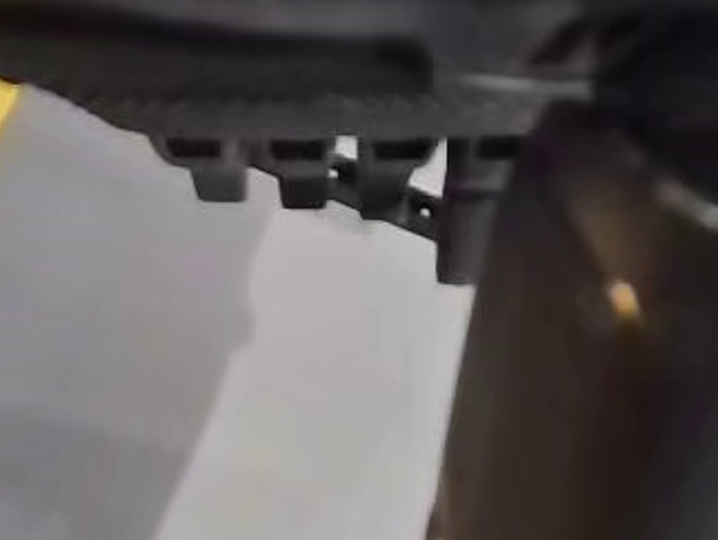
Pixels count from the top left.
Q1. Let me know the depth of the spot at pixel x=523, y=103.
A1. Approx. 64 mm.

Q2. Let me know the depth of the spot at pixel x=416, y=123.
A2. Approx. 72 mm.

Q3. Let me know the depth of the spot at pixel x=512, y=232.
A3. Approx. 62 mm.

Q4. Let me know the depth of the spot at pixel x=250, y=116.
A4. Approx. 72 mm.

